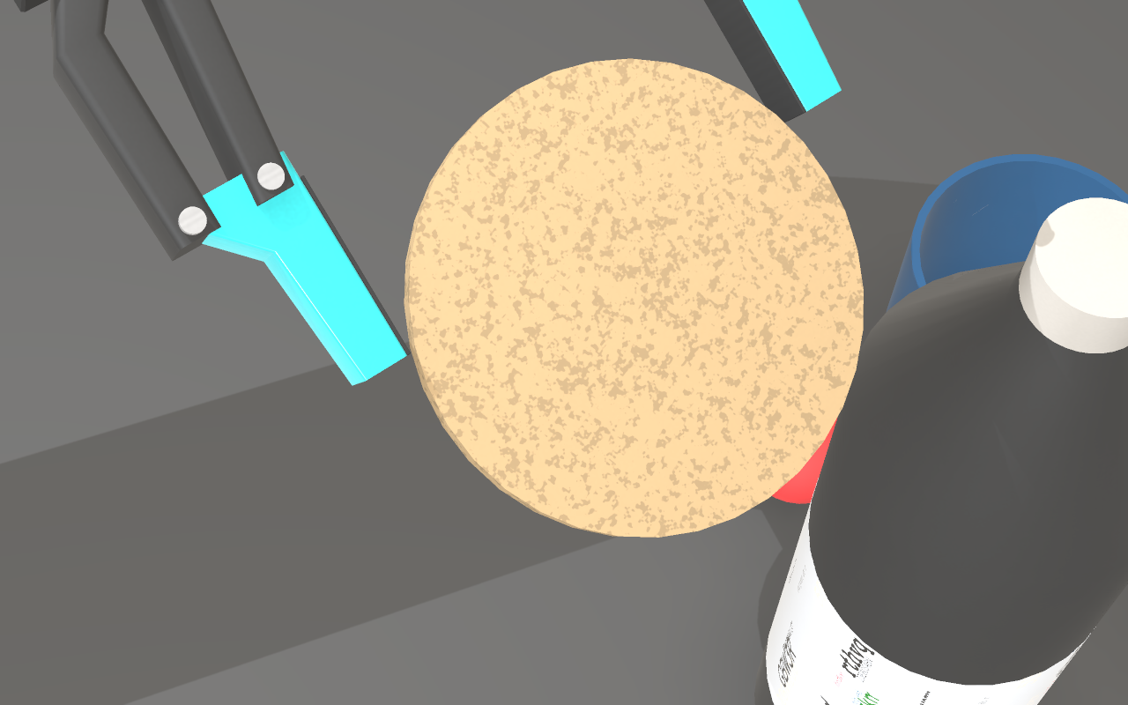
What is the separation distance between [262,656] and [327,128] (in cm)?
23.2

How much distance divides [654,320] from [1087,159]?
0.499 m

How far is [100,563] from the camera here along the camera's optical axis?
701 millimetres

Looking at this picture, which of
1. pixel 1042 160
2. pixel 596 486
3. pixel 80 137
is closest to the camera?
pixel 596 486

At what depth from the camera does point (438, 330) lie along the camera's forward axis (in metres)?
0.329

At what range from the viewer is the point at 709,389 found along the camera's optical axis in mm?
343

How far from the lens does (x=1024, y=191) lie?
690 millimetres

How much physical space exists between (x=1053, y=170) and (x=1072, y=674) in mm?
182

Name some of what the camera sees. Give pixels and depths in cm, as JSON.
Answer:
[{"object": "coaster", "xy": [634, 299], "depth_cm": 34.0}]

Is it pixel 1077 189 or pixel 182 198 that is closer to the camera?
pixel 182 198

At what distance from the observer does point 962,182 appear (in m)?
0.674

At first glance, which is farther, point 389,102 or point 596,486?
point 389,102

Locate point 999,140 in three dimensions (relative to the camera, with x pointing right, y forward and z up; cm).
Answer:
(18.3, 79.5, 8.9)

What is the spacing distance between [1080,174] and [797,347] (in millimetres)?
358

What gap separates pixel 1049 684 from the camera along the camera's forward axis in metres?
0.552

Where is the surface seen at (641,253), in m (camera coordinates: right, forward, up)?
(0.014, 0.341, 0.018)

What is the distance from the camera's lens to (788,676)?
0.606 metres

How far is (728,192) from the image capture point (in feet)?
1.137
